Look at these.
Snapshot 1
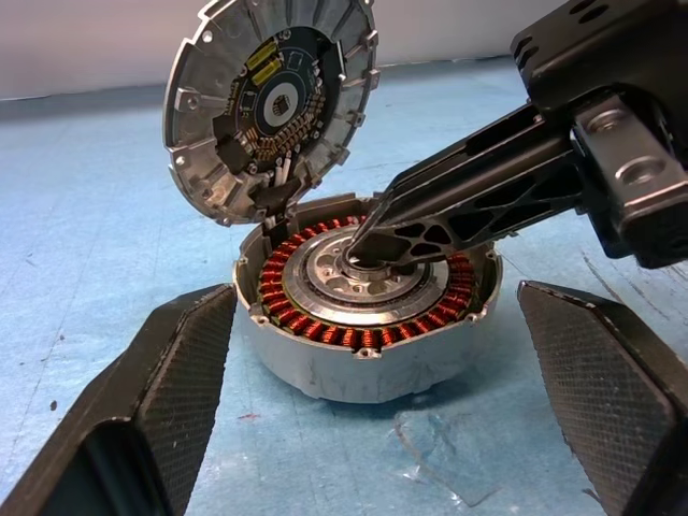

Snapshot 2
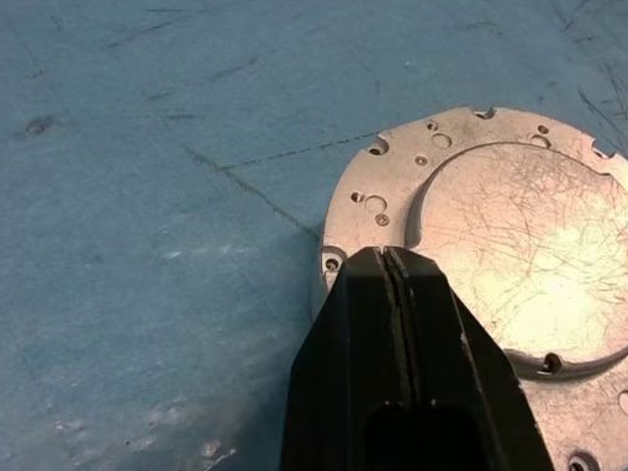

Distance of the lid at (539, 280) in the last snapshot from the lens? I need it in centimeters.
10 centimeters

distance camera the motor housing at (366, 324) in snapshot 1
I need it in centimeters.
14 centimeters

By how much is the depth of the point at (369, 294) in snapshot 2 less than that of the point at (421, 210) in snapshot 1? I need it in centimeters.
5 centimeters

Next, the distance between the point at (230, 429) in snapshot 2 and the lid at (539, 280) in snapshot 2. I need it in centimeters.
8 centimeters

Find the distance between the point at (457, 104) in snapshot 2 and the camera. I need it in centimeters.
20 centimeters

